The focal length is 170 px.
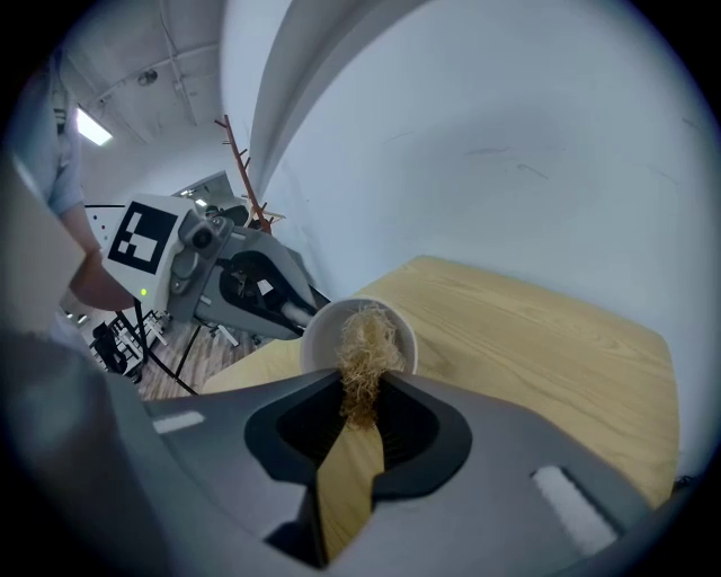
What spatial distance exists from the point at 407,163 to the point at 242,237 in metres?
0.39

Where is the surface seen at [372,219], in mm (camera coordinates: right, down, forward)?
(35, -222, 554)

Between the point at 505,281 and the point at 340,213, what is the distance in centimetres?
62.7

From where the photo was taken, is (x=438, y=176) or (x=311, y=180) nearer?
(x=438, y=176)

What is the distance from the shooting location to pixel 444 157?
0.28 meters

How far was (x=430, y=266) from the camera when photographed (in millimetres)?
397

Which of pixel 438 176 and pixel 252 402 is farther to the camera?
pixel 438 176

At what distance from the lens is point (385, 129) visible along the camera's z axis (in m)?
0.33

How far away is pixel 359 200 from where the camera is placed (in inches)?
21.60

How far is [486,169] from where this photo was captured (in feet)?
0.76

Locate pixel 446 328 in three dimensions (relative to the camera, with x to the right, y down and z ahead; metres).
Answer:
(0.127, 0.066, 0.236)

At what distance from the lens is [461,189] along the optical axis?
289 mm

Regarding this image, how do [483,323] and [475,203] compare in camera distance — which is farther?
[475,203]

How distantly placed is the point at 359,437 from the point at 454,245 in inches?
16.01

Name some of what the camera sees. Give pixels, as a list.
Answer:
- tan scrubber (365, 352)

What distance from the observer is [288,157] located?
0.79m

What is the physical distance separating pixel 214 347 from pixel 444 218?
2.41 m

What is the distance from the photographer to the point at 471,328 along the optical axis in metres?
0.22
